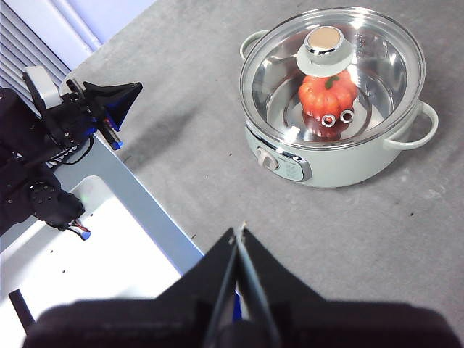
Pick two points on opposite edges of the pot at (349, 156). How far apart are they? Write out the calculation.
Real size: about 22.9 cm
Edge pixels: (245, 117), (425, 75)
Size in pixels = sqrt((425 - 245)^2 + (117 - 75)^2) = 185 px
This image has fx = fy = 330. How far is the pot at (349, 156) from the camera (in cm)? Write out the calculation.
Depth = focal length * real size / size in pixels = 330 * 22.9 / 185 = 40.8 cm
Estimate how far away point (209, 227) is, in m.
0.54
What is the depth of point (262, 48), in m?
0.50
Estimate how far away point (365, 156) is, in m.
0.41
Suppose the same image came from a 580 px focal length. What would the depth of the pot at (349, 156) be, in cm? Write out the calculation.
Depth = focal length * real size / size in pixels = 580 * 22.9 / 185 = 71.8 cm
